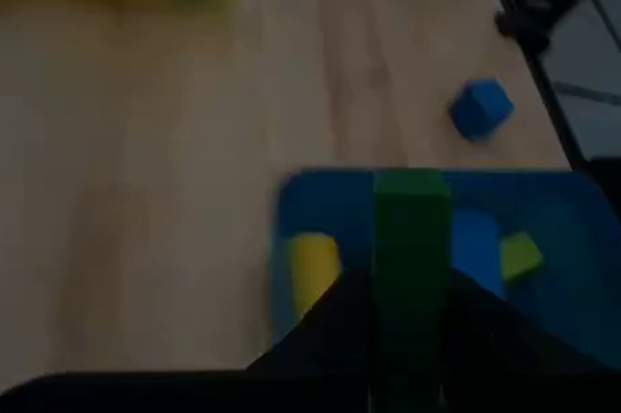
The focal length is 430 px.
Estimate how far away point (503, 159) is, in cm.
32.6
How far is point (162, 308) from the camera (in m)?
0.202
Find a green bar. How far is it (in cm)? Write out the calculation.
Position in the image: (408, 222)
Edge pixels: (374, 308), (441, 309)
Apparent size = sqrt((441 - 374)^2 + (309 - 308)^2) = 67 px
Actual size ≈ 1.3 cm
Distance from the camera = focal length * actual size / apparent size = 430 * 1.3 / 67 = 8.3 cm
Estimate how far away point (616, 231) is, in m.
0.230
